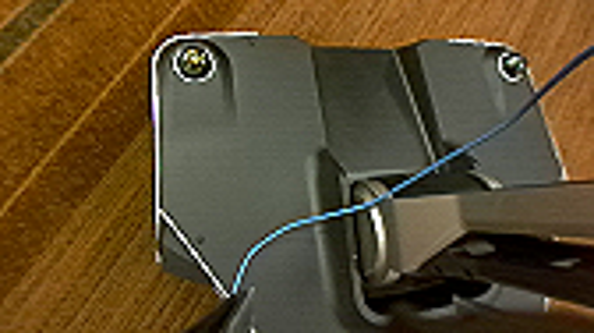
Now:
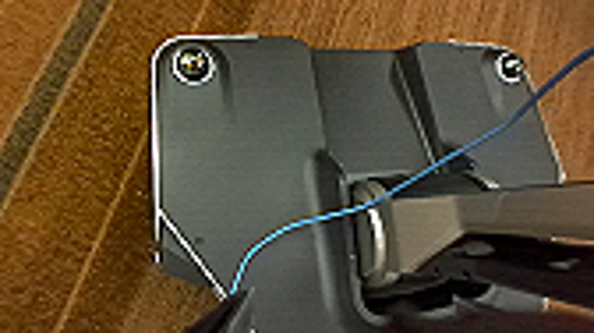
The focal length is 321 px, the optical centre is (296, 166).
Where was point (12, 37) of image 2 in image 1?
out of view
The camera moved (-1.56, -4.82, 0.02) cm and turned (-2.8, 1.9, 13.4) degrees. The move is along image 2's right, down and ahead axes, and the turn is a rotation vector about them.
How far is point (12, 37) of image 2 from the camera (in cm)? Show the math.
Match in image 1: out of view, so can't triangulate
Depth ≈ 54.7 cm
